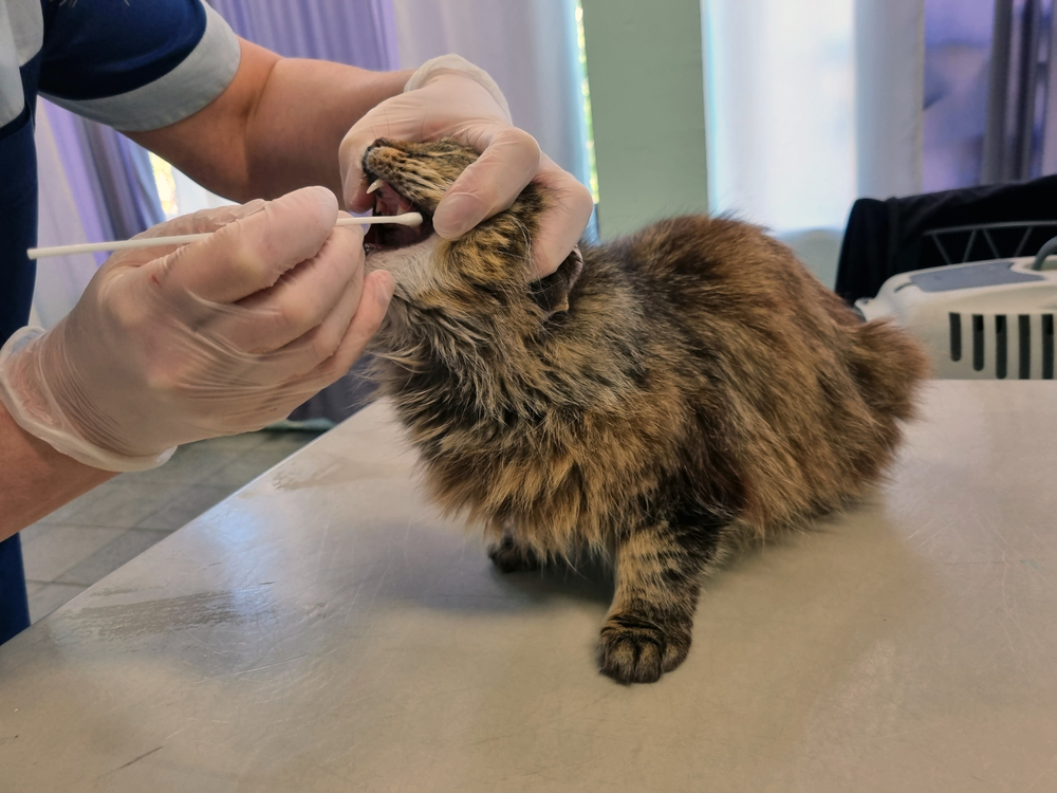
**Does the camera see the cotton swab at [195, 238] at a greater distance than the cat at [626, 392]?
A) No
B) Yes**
A

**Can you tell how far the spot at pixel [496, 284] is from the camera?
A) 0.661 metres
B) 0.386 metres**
B

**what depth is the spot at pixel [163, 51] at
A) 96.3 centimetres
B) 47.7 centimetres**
B

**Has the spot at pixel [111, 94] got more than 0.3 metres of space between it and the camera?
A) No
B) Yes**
B

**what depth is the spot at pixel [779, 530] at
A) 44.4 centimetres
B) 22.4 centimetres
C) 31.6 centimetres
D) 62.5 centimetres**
A

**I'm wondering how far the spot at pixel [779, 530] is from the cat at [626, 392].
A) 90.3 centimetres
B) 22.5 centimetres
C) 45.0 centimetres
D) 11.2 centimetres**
D

